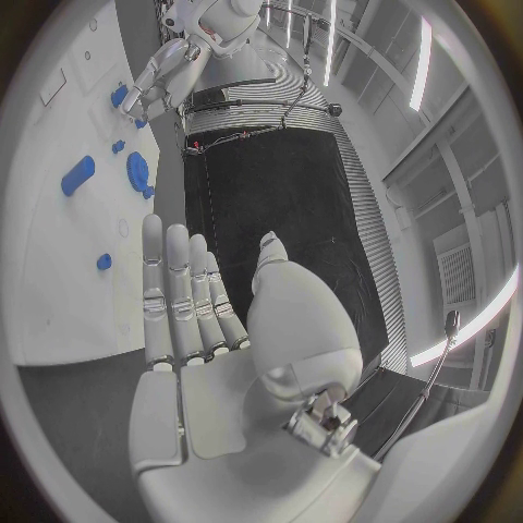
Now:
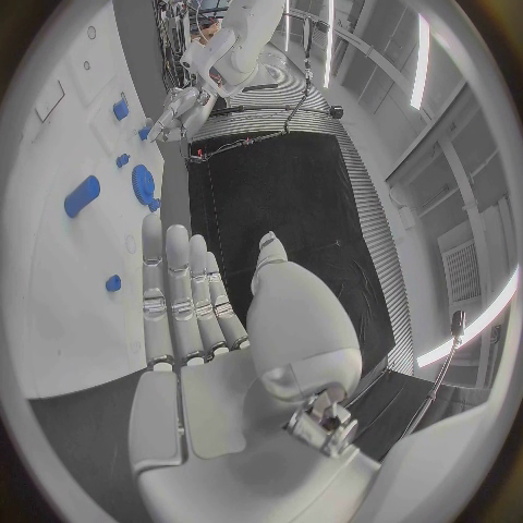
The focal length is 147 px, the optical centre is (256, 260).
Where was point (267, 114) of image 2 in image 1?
[265, 110]
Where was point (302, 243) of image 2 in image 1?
[297, 238]
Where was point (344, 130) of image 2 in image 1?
[343, 128]
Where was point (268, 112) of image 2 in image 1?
[266, 108]
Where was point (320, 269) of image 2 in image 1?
[315, 265]
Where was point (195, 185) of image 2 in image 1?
[191, 178]
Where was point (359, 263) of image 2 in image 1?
[353, 260]
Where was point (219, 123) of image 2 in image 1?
[216, 117]
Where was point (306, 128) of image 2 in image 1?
[304, 124]
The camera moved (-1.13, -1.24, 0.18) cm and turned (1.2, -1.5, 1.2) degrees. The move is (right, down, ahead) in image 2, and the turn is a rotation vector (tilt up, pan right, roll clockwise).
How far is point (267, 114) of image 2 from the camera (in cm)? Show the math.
Match in image 1: (265, 110)
Lens distortion: small
Corrected for the turn = (265, 110) rotated by (-1.2, 1.5, -1.2) degrees = (266, 116)
Disparity in y = 116 - 114 = 2 px, too small to triangulate
Depth by eye: about 103.3 cm
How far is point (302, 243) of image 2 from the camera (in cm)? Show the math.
Match in image 1: (297, 238)
Lens distortion: small
Corrected for the turn = (297, 238) rotated by (-1.2, 1.5, -1.2) degrees = (301, 240)
Disparity in y = 240 - 243 = -3 px, too small to triangulate
Depth by eye: about 100.2 cm
